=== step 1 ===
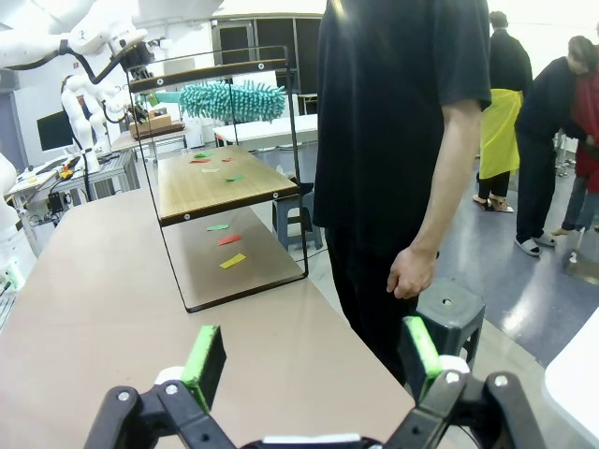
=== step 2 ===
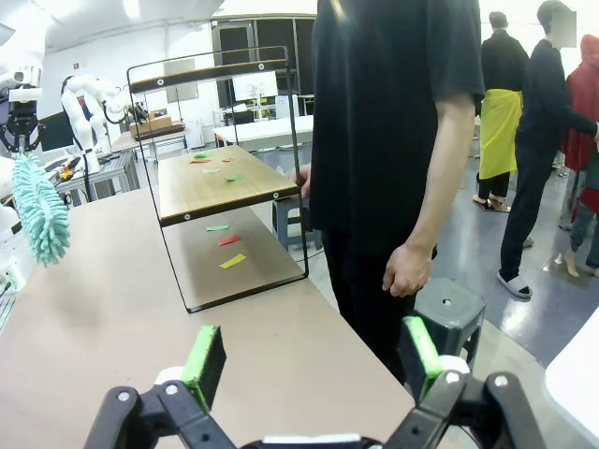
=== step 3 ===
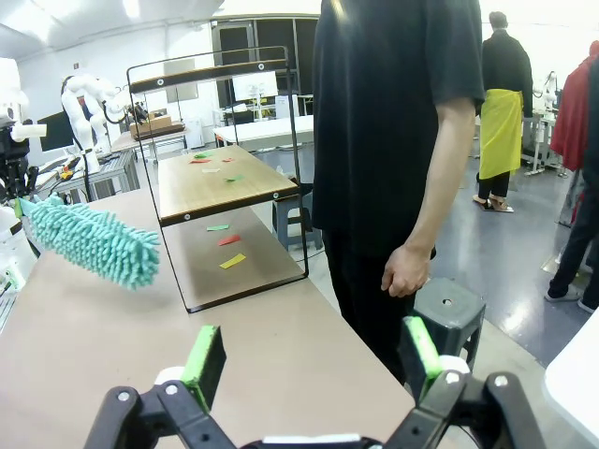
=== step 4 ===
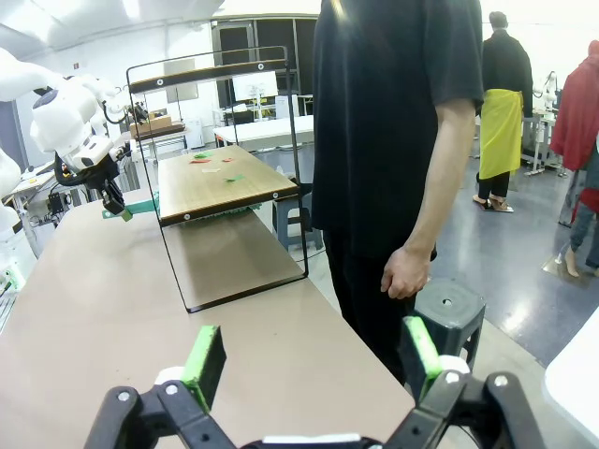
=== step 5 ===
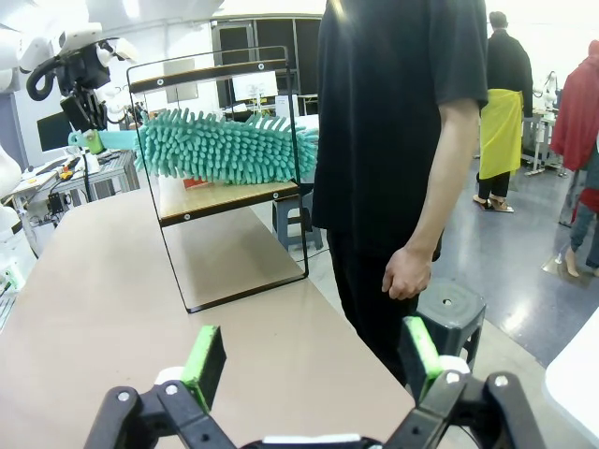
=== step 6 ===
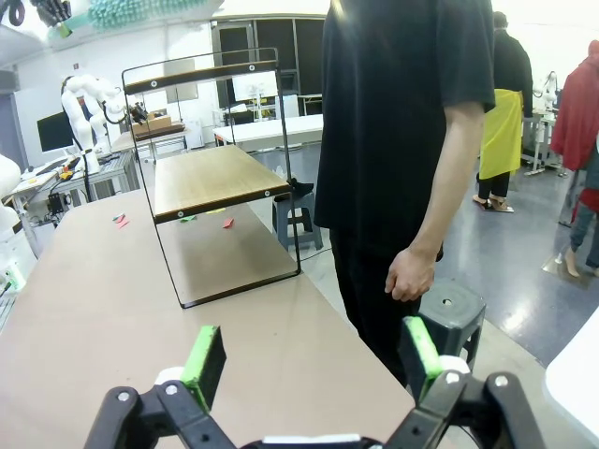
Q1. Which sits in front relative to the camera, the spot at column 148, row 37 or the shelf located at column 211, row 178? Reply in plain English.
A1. Looks like the shelf located at column 211, row 178.

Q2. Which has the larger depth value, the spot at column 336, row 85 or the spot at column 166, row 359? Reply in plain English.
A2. My answer is the spot at column 336, row 85.

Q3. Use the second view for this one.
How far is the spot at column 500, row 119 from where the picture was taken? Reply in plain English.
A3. The depth is 2273 mm.

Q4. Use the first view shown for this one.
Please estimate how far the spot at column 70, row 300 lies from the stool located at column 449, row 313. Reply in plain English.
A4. Just about 1098 mm.

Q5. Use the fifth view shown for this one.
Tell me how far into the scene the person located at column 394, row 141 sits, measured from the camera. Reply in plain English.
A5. 534 mm or so.

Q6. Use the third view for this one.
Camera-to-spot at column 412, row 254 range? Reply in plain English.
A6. Somewhere near 540 mm.

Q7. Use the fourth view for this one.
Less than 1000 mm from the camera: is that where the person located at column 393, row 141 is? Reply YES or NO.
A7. YES.

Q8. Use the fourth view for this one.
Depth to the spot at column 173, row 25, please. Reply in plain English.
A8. About 5361 mm.

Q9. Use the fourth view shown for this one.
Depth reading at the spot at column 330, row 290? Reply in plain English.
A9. 2012 mm or so.

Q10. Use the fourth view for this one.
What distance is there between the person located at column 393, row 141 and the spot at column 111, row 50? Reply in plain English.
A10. 6788 mm or so.

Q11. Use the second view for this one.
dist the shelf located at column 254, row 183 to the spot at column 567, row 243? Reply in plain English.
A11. About 2885 mm.

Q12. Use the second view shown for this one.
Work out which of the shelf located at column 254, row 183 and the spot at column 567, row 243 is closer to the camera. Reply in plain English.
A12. The shelf located at column 254, row 183.

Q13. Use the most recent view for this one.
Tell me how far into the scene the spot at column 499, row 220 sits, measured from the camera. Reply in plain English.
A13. Roughly 2708 mm from the viewpoint.

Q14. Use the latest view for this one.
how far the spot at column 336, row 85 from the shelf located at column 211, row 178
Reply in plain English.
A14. Roughly 305 mm in a straight line.

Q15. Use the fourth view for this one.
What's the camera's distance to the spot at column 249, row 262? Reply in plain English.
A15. Maybe 631 mm.

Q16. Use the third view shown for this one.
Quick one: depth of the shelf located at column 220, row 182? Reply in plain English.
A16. 547 mm, roughly.

